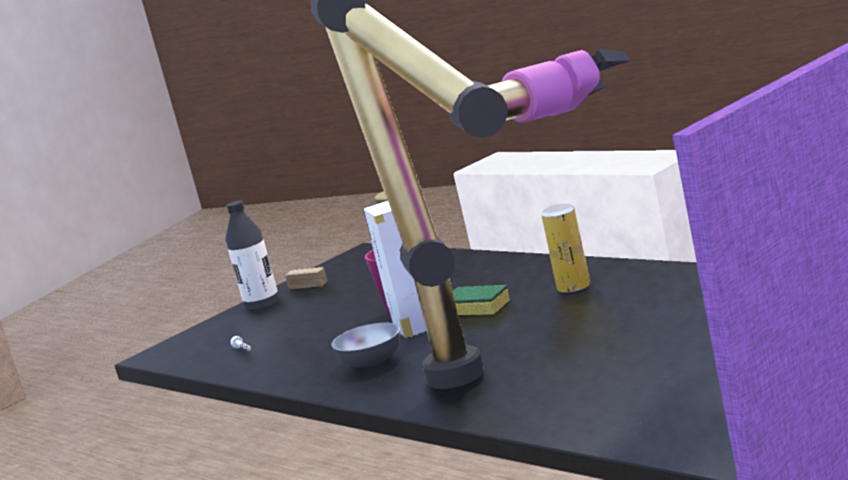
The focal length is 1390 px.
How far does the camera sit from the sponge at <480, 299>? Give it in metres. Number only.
2.15
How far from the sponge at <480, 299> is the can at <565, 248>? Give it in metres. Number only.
0.15
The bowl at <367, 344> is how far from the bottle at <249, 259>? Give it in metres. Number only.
0.42
